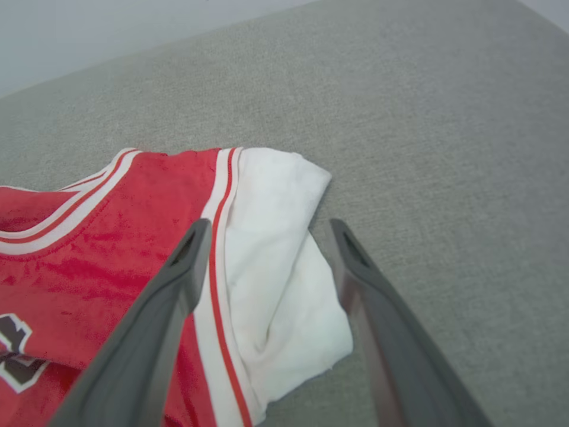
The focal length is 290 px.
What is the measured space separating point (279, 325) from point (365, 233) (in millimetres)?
69

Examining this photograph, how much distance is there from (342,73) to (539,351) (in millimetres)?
219

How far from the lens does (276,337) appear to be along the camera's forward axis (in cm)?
14.2

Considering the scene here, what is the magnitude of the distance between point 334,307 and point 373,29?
0.868 ft

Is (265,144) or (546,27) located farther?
(546,27)

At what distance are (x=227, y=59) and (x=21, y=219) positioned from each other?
22.4cm

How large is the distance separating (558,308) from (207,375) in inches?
6.49

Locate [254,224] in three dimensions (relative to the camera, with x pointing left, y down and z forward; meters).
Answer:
(0.017, 0.006, 0.164)

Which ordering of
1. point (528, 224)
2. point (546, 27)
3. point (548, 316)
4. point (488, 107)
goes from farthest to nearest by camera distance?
point (546, 27) > point (488, 107) > point (528, 224) > point (548, 316)

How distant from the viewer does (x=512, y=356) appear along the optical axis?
0.129 metres

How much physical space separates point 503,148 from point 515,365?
0.413 feet

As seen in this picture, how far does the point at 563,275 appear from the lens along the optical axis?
5.62 inches

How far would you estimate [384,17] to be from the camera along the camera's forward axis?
286mm

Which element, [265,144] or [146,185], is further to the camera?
[265,144]

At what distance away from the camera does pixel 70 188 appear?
8.04 inches

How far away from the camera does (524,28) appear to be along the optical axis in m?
0.254

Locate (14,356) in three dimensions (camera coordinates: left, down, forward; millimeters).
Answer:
(117, 63, 113)

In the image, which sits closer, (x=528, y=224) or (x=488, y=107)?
(x=528, y=224)

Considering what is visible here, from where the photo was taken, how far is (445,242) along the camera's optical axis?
0.519 feet

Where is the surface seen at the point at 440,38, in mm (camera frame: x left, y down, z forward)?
(-135, -152, 253)

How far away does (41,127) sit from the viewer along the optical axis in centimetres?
27.1

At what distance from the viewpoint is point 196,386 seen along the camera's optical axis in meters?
0.126

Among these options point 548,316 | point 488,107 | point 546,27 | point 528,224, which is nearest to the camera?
point 548,316
